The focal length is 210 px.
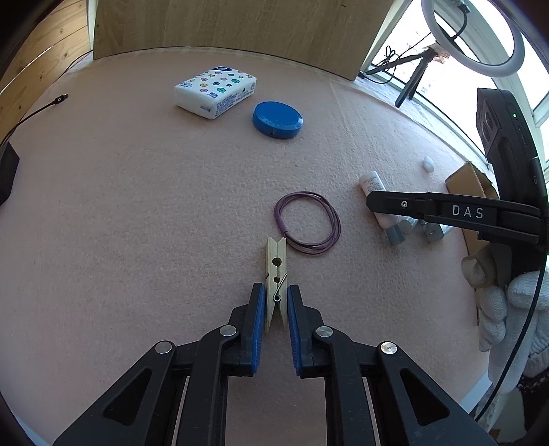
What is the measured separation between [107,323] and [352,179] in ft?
0.770

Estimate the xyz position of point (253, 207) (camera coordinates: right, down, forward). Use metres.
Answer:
(-0.016, -0.020, 0.152)

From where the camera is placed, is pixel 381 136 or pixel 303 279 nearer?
pixel 303 279

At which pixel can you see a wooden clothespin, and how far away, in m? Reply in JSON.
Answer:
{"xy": [276, 274], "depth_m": 0.133}

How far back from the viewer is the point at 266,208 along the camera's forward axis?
6.09 inches

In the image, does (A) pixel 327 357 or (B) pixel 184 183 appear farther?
(B) pixel 184 183

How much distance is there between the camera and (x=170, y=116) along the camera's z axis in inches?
6.52

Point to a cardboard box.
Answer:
[470,185]

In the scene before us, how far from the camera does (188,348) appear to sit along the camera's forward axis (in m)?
0.072

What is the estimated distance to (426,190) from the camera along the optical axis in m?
0.238

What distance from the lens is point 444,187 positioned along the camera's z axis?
26.6 centimetres

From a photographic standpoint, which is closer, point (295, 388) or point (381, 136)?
point (295, 388)

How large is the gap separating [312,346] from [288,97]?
0.262 m

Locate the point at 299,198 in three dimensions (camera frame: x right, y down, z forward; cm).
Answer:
(1.9, -2.8, 16.6)

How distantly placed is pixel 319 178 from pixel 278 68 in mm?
232

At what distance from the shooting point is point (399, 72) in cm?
40.4

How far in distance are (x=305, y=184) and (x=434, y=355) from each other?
220mm

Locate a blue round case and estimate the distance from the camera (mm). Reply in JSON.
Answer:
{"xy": [277, 119], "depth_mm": 180}

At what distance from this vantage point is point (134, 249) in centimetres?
11.7

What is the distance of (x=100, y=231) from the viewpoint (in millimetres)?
112

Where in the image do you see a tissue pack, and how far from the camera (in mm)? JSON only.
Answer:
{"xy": [215, 91], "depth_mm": 154}
